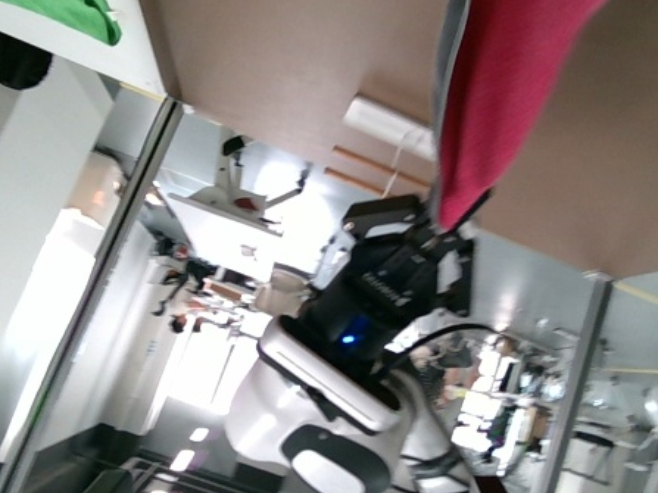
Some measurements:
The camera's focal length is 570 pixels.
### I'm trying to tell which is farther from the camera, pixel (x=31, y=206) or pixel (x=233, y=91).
Pixel (x=31, y=206)

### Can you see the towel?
Yes

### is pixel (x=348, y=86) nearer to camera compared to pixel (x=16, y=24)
Yes

